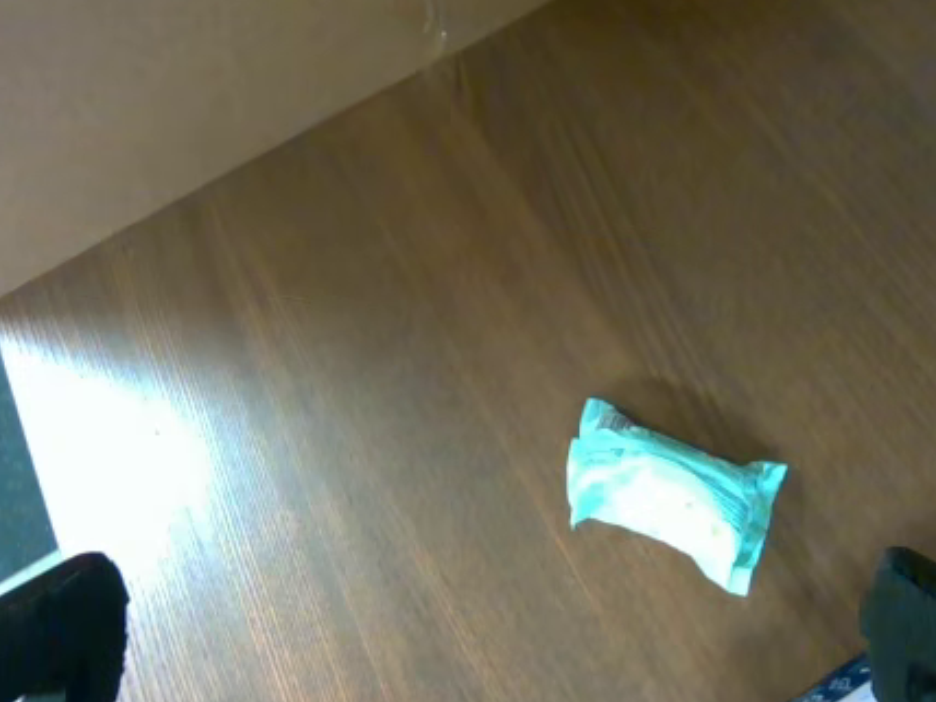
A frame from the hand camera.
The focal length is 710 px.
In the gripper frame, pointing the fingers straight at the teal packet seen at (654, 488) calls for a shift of 7.3 cm right and 17.2 cm down.
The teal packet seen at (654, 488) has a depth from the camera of 39.0 cm.
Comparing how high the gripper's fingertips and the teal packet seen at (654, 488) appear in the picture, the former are lower.
